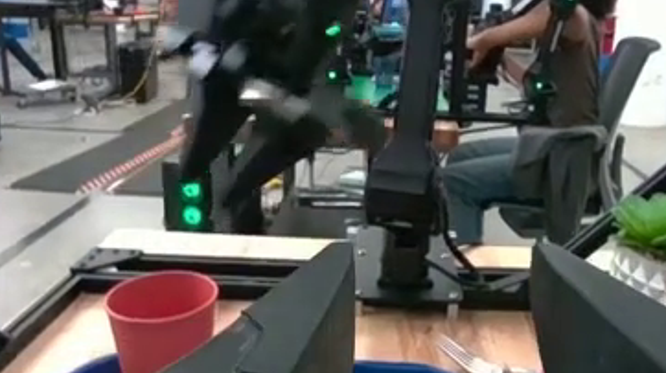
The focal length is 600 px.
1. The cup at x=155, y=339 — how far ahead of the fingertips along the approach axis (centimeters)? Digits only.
25.4
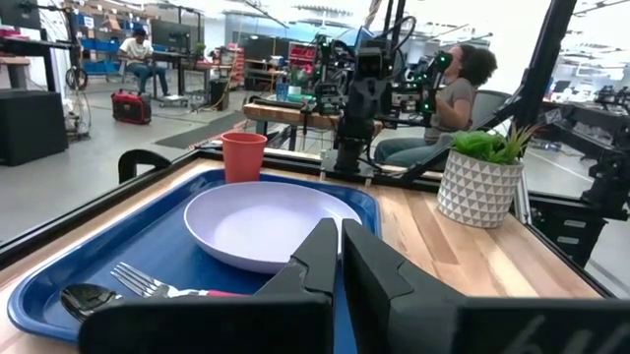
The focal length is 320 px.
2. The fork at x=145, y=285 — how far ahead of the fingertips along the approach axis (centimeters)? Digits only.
18.4
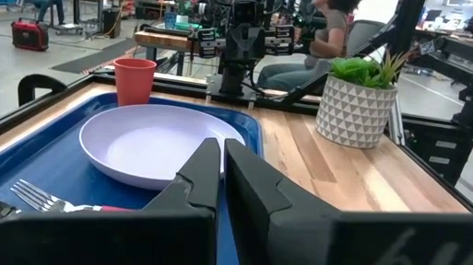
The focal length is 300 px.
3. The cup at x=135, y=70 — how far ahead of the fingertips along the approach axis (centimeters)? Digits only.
40.5
